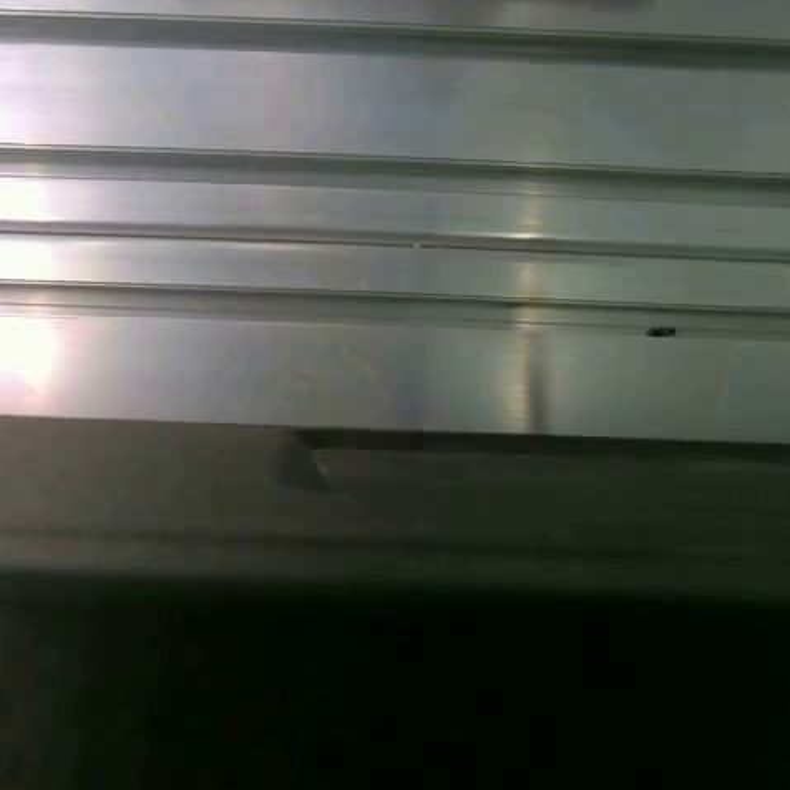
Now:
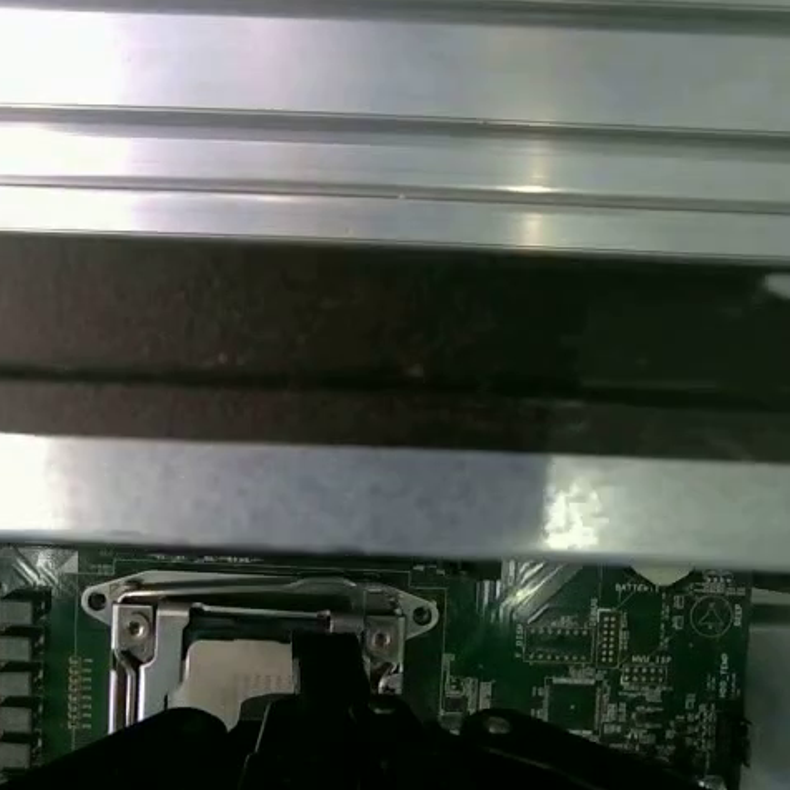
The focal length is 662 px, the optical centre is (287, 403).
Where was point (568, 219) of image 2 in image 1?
[578, 269]
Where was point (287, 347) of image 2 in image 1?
moved
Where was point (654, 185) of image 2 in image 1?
[667, 231]
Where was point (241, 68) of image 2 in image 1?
[225, 107]
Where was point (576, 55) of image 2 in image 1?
[583, 94]
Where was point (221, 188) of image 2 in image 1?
[204, 233]
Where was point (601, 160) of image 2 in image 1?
[611, 204]
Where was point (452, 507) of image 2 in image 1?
out of view
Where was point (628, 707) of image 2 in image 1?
out of view
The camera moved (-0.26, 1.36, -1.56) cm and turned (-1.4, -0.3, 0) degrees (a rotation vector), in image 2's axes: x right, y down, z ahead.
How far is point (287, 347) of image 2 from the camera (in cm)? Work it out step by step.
In image 1: it moved, so can't triangulate
Estimated depth ≈ 3.9 cm
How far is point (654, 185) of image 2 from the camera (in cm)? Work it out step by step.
In image 1: (667, 231)
Lens distortion: small
With the camera's turn undone = (667, 231) rotated by (1.4, 0.3, 0) degrees = (674, 213)
Shift in y = 213 - 185 = 28 px
Pixels from centre = 213 - 403 = -190 px
Depth = (focal length · move down - pixels from centre · move ahead) / shift = (662 · 1.36 - (-190) · (-1.56)) / 28 = (900.32 - 296.4) / 28 = 603.92 / 28 = 21.6 cm
